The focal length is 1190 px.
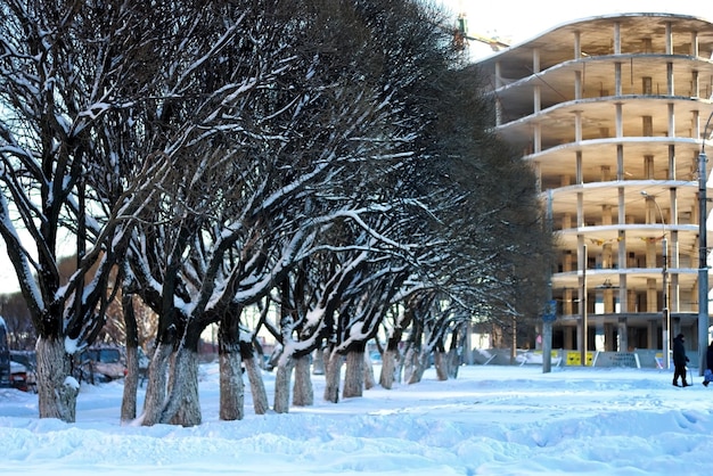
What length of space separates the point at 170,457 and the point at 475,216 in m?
19.5

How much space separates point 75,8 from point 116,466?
745 cm

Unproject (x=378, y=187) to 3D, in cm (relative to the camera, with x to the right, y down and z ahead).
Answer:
(48, -108, 2539)

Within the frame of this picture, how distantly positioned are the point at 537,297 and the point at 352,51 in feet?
123

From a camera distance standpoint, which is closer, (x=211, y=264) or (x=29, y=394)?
(x=211, y=264)

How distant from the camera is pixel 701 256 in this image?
43062mm

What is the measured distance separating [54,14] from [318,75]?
18.2 ft

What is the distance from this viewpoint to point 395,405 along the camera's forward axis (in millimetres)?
30969

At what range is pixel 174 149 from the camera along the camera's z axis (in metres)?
18.8

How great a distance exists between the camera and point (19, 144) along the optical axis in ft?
68.5

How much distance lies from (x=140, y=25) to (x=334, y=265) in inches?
590

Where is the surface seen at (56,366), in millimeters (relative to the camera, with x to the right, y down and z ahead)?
(-4991, 2131, 19734)

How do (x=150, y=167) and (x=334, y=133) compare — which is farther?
(x=334, y=133)

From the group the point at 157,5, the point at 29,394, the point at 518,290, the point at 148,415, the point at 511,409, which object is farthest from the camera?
the point at 518,290

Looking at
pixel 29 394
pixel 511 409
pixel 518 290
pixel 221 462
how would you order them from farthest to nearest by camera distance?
pixel 518 290 → pixel 29 394 → pixel 511 409 → pixel 221 462

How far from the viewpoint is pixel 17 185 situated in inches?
776

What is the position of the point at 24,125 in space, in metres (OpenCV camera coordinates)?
(-6.22, -2.10, 22.25)

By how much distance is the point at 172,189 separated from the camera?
65.1 ft

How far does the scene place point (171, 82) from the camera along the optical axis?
1964cm

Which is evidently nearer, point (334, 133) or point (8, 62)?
point (8, 62)

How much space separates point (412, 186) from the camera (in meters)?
27.9

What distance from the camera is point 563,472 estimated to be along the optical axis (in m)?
12.2

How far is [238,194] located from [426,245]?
629cm
